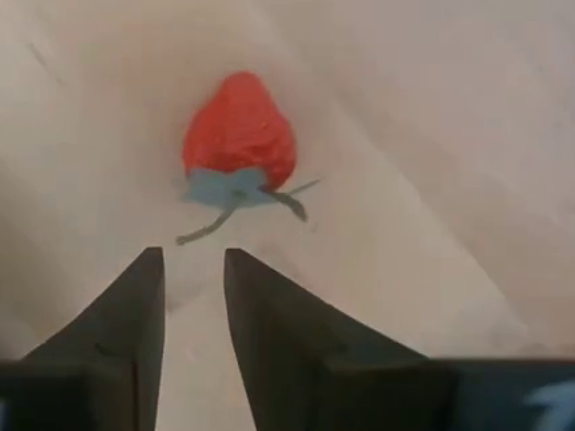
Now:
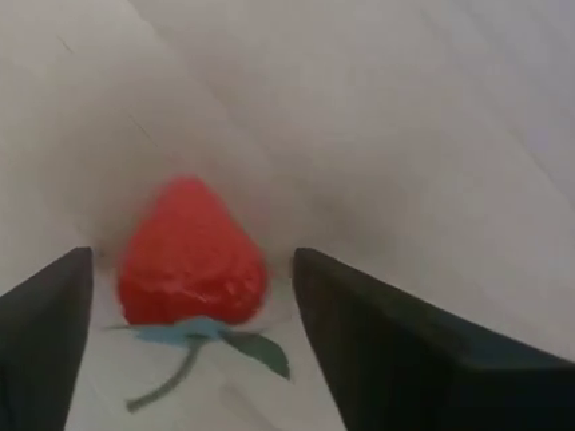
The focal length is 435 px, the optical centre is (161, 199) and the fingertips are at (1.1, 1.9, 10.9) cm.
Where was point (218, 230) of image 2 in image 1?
[261, 109]
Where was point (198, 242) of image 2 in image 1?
[246, 116]
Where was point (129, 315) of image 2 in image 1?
[189, 167]
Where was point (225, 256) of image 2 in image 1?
[270, 129]
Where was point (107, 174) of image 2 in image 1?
[174, 74]
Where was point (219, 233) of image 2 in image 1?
[262, 111]
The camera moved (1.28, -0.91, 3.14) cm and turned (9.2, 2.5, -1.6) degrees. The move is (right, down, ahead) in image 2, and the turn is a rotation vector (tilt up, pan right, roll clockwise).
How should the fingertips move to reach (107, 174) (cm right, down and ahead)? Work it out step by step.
In image 1: (174, 74)
Lens distortion: small
Corrected for the turn = (174, 74) rotated by (-9.2, -2.5, 1.6) degrees = (157, 147)
Shift in x = 157 - 107 = 50 px
Pixels from centre = 157 - 161 = -4 px
Depth = (focal length * move right - pixels from centre * move ahead) / shift = (435 * 1.28 - (-4) * 3.14) / 50 = (556.8 - (-12.56)) / 50 = 569.36 / 50 = 11.4 cm
Right of the camera = (x - centre x) * depth / focal length = (107 - 161) * 11.4 / 435 = -1.4 cm
Down from the camera = (y - centre y) * depth / focal length = (174 - 199) * 11.4 / 435 = -0.7 cm
From the fingertips = (right, down, depth) - fingertips = (-1.4, -0.7, 11.4) - (1.1, 1.9, 10.9) = (-2.5, -2.6, 0.5) cm
Between the fingers? no
